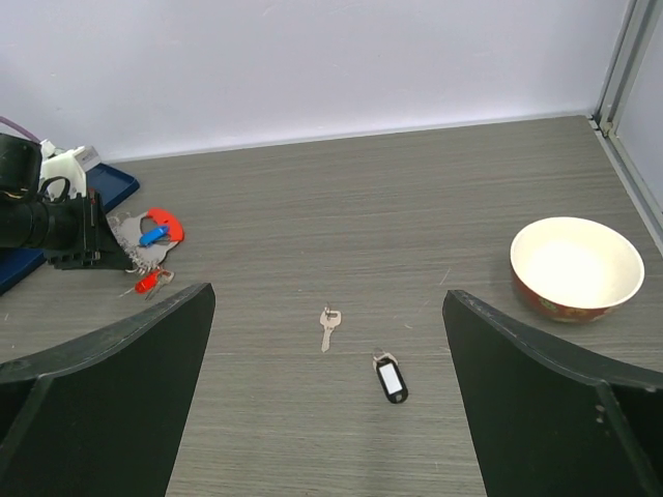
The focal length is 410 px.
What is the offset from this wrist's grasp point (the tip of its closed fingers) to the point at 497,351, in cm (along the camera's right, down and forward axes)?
(4.4, 0.8, -4.8)

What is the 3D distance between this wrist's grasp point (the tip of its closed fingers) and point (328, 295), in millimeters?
347

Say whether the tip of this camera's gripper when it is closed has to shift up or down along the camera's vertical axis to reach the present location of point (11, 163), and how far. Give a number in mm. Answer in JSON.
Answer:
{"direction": "up", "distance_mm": 105}

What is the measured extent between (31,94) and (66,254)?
1.514 feet

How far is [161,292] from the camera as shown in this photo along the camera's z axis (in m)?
0.550

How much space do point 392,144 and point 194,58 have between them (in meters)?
0.359

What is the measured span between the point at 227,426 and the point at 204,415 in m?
0.030

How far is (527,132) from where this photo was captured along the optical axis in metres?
0.626

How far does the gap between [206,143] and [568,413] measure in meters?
0.814

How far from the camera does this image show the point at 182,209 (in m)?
0.665

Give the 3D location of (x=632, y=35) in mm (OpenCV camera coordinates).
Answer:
(413, -293, 555)

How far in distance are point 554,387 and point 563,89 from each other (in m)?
0.709

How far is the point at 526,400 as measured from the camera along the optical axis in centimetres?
8.7

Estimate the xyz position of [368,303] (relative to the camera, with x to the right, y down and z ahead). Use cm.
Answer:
(4.1, 6.5, 47.5)

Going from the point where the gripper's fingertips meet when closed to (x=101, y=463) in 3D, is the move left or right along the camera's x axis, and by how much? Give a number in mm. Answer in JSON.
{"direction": "left", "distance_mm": 43}

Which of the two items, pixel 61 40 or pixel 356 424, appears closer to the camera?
pixel 356 424

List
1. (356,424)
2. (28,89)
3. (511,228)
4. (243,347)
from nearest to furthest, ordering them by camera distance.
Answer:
(356,424) < (243,347) < (511,228) < (28,89)

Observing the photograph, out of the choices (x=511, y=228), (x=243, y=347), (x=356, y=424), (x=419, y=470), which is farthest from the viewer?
(x=511, y=228)

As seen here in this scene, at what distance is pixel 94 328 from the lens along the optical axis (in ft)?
1.741

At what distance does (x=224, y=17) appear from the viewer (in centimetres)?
61.7

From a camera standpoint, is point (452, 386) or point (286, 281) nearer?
point (452, 386)

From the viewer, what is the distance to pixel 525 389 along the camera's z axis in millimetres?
87

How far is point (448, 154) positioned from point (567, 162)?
165 mm

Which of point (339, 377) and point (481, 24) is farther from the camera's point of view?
point (481, 24)

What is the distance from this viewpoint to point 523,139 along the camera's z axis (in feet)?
2.026

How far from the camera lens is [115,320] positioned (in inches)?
20.99

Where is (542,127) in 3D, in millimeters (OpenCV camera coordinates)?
(326, -188, 627)
